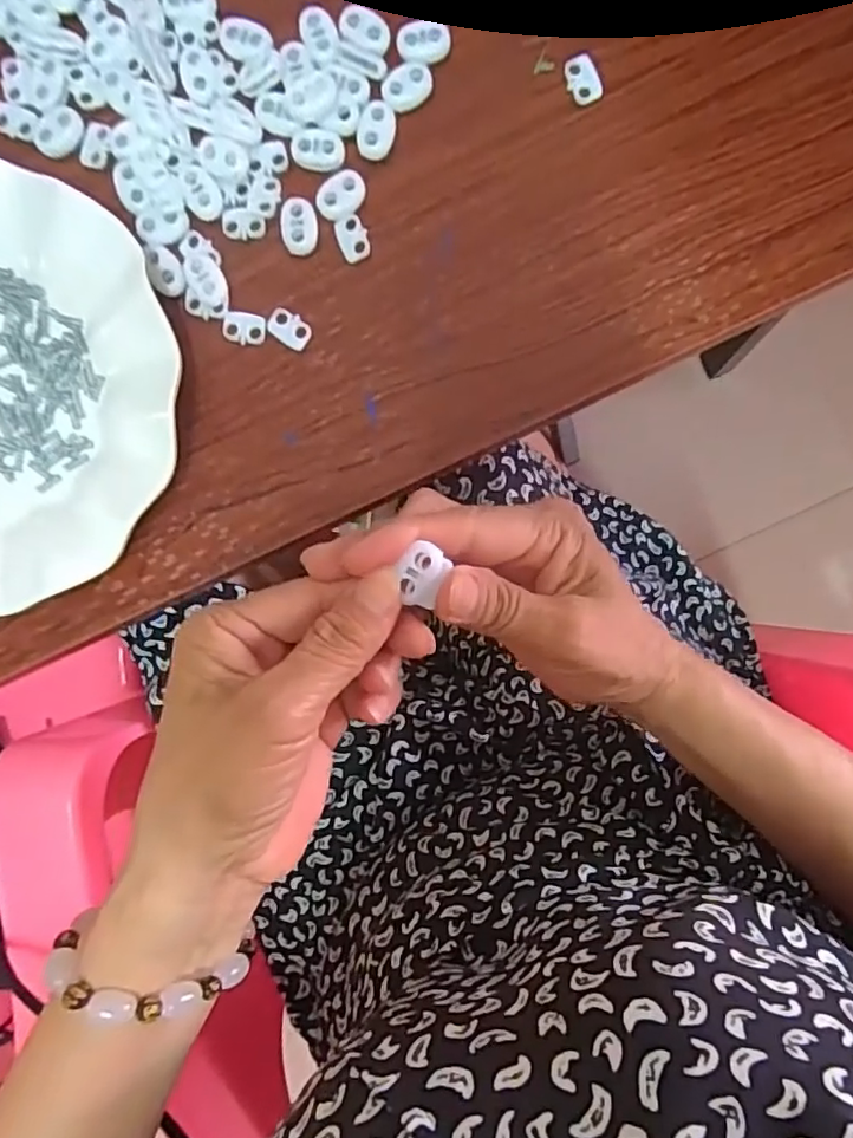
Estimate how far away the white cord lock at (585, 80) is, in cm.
29.7
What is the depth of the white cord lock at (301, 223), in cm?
30.0
